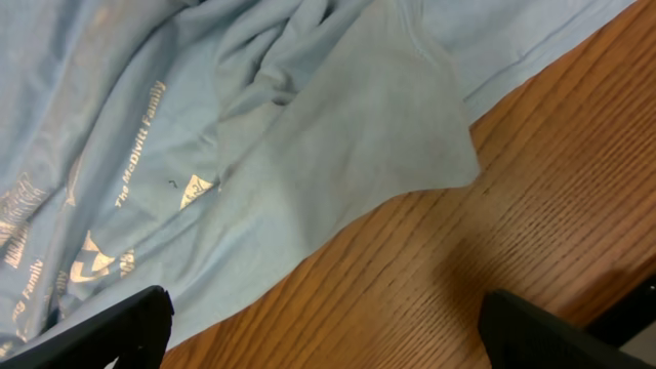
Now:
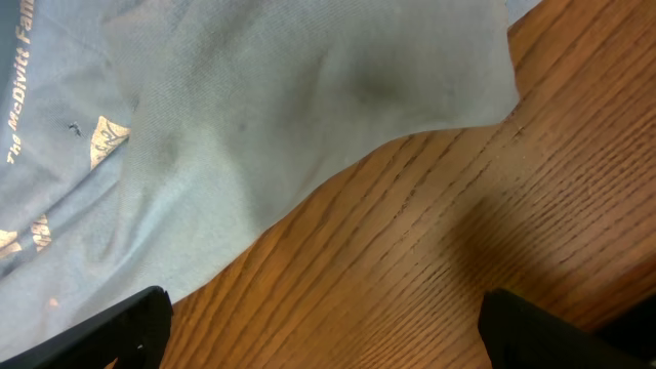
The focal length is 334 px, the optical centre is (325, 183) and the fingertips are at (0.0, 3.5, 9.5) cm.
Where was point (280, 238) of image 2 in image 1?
[312, 267]
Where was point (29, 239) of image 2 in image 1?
[116, 265]
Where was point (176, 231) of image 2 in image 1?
[240, 258]
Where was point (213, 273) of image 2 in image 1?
[261, 293]
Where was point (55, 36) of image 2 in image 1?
[169, 122]
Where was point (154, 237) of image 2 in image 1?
[221, 263]
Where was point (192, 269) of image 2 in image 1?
[247, 288]
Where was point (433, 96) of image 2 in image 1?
[424, 167]
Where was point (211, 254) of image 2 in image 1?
[263, 277]
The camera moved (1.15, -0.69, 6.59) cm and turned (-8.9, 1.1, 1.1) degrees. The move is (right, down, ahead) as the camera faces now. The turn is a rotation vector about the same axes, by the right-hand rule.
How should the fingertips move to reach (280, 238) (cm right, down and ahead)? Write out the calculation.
Match in image 1: (312, 267)
Lens distortion: small
With the camera's turn undone = (312, 267) rotated by (8.9, -1.1, -1.1) degrees = (307, 214)
Disparity in x = 307 - 280 = 27 px
Pixels from centre = 307 - 325 = -18 px
Depth = (focal length * move right - pixels from centre * move ahead) / disparity = (334 * 1.15 - (-18) * 6.59) / 27 = (384.1 - (-118.62)) / 27 = 502.72 / 27 = 18.6 cm
Right of the camera = (x - centre x) * depth / focal length = (280 - 325) * 18.6 / 334 = -2.5 cm
Down from the camera = (y - centre y) * depth / focal length = (238 - 183) * 18.6 / 334 = 3.1 cm
From the fingertips = (right, down, depth) - fingertips = (-2.5, 3.1, 18.6) - (0.0, 3.5, 9.5) = (-2.5, -0.4, 9.1) cm
Would closing now pinch that exact spot? no
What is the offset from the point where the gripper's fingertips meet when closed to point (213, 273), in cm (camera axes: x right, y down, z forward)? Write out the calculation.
Match in image 1: (261, 293)
Lens distortion: small
With the camera's turn undone = (261, 293) rotated by (8.9, -1.1, -1.1) degrees = (258, 239)
Disparity in x = 258 - 213 = 45 px
Pixels from centre = 258 - 325 = -67 px
Depth = (focal length * move right - pixels from centre * move ahead) / disparity = (334 * 1.15 - (-67) * 6.59) / 45 = (384.1 - (-441.53)) / 45 = 825.63 / 45 = 18.3 cm
Right of the camera = (x - centre x) * depth / focal length = (213 - 325) * 18.3 / 334 = -6.1 cm
Down from the camera = (y - centre y) * depth / focal length = (273 - 183) * 18.3 / 334 = 4.9 cm
From the fingertips = (right, down, depth) - fingertips = (-6.1, 4.9, 18.3) - (0.0, 3.5, 9.5) = (-6.1, 1.4, 8.8) cm
Would closing now pinch that exact spot? no
